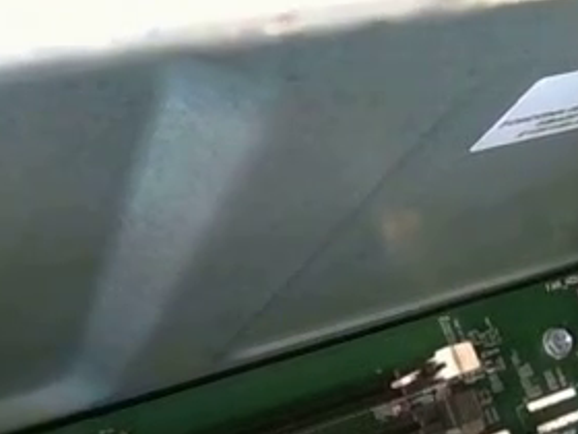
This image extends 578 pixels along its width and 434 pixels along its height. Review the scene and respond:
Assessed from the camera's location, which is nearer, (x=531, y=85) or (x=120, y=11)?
(x=120, y=11)

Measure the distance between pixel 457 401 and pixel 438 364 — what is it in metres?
0.010

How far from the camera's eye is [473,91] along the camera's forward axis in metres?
0.078

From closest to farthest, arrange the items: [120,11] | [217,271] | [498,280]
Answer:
1. [120,11]
2. [217,271]
3. [498,280]

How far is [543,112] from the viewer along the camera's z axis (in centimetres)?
9.1

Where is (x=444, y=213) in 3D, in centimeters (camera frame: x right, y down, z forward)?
(2.2, 0.0, 11.7)

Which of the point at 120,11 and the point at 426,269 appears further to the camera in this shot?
the point at 426,269

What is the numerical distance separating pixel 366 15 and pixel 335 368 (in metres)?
0.159

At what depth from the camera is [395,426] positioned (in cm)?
18.2

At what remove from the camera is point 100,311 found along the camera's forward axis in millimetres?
111

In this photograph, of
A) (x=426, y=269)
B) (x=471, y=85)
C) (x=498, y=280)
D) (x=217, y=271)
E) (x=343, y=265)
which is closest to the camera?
(x=471, y=85)

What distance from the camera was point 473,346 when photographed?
0.201 metres

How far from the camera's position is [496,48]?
7.0cm

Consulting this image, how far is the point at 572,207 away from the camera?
5.67 inches

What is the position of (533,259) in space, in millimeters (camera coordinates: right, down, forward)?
(55, 10, 185)

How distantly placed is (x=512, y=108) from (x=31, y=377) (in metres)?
0.095

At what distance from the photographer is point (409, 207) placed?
10.8cm

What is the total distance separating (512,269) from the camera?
0.189 m

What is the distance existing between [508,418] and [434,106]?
0.454 ft

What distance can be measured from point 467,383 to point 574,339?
0.036 m

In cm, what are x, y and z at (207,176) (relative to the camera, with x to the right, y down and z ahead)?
(-0.8, -0.4, 7.7)

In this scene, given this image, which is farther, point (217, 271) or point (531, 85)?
point (217, 271)
